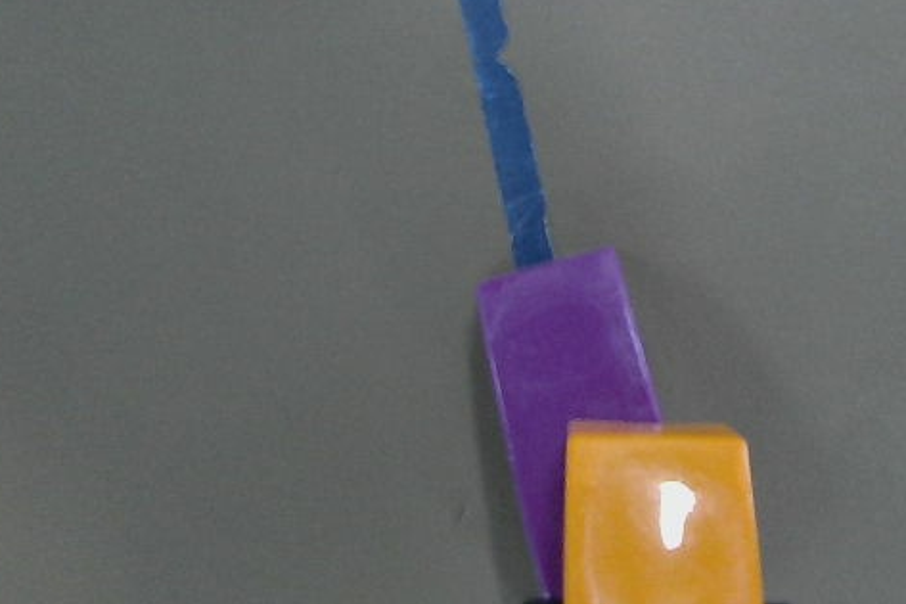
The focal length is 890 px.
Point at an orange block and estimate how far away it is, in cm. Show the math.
Location: (663, 537)
Edge pixels: (566, 528), (755, 528)
Size in pixels = 755 - 566 = 189 px
Actual size ≈ 3.2 cm
Distance from the camera = focal length × actual size / size in pixels = 890 × 3.2 / 189 = 15.1 cm
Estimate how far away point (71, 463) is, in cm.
20.3
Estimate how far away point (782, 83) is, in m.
0.21
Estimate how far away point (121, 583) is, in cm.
20.2
